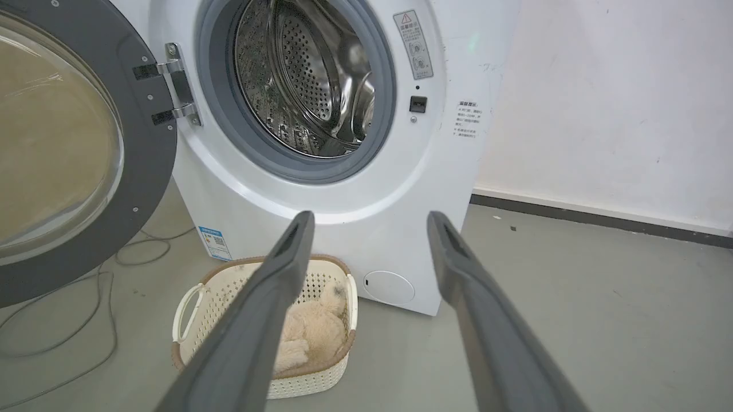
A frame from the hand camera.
**Camera-to-spot at (393, 253) range? Answer in a sentence.**
The distance between the lens and the spot at (393, 253) is 55.8 cm.

**Which one is less deep in the scene, the spot at (423, 250) or the spot at (174, 306)? Answer in a sentence.**
Between the spot at (423, 250) and the spot at (174, 306), the one more in the foreground is the spot at (423, 250).

**Judging from the image, how far is the spot at (298, 44) from the spot at (423, 250)? Answer in a sentence.**
distance from the spot at (298, 44) to the spot at (423, 250) is roughly 67.3 cm

**quick check: the spot at (198, 79) or the spot at (590, 99) closer to cam? Answer in a sentence.**
Comparing the spot at (198, 79) and the spot at (590, 99), the smaller distance from the camera belongs to the spot at (198, 79).

